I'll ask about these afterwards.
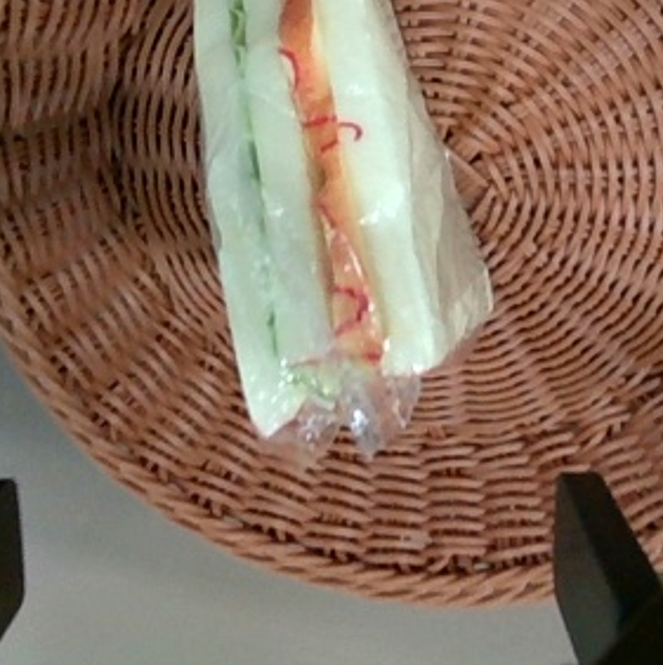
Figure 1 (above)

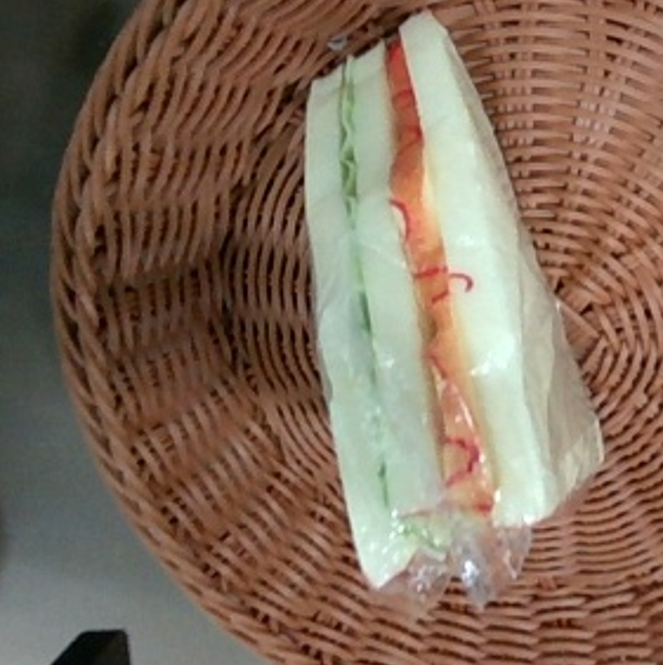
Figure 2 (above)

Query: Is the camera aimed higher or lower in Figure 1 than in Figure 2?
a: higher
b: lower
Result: b
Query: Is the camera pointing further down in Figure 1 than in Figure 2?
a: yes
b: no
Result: a
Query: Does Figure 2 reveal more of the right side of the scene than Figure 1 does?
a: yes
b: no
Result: b
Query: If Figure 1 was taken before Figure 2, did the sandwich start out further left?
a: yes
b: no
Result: a
